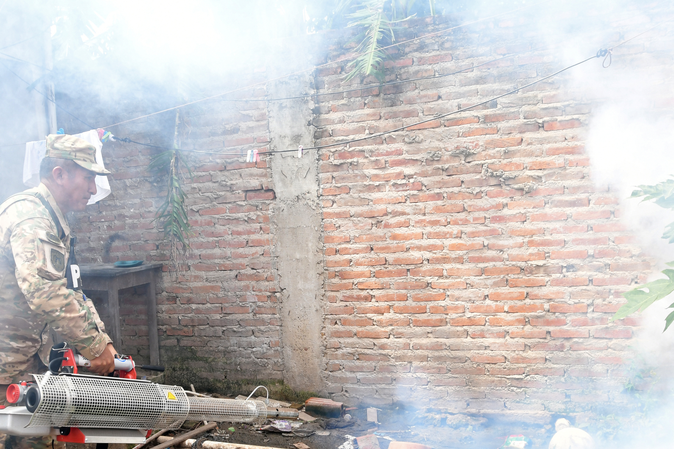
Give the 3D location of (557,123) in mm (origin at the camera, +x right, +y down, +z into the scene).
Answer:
(1811, -820, 4888)

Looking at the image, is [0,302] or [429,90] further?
[429,90]

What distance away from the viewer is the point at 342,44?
5.38 metres

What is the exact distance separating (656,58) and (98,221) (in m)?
5.36

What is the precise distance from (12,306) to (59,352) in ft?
1.50

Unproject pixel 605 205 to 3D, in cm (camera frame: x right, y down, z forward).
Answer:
(219, -14, 479)

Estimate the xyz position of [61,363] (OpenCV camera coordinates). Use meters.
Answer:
(-1.32, 0.67, 2.60)

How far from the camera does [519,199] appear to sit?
497 cm

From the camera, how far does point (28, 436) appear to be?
2.48m

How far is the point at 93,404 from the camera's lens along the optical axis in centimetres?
251

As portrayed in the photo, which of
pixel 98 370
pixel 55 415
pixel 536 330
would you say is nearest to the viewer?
pixel 55 415

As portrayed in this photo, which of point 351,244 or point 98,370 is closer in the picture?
point 98,370

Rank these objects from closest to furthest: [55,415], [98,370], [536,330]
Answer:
[55,415], [98,370], [536,330]

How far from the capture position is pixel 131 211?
590 cm

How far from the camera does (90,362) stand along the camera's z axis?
2.79m

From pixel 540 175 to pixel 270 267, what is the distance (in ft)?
8.44

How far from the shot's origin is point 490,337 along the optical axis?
502 centimetres

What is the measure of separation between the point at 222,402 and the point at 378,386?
90.8 inches

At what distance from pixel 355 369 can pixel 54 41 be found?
4.37 metres

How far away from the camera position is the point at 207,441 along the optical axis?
15.5 feet

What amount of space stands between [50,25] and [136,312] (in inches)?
116

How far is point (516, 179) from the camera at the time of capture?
4.98 m
